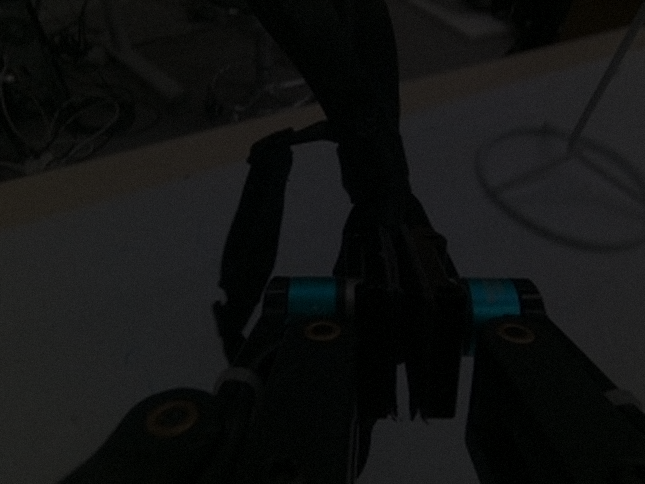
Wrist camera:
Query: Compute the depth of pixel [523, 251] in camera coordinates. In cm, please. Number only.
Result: 27.7
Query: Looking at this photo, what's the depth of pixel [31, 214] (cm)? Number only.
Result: 30.0
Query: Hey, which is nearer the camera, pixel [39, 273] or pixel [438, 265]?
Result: pixel [438, 265]
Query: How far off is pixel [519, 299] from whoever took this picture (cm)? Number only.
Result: 8.1
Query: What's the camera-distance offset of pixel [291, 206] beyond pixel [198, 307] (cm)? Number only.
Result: 5.5
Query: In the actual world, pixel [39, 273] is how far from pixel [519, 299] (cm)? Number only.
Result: 25.4
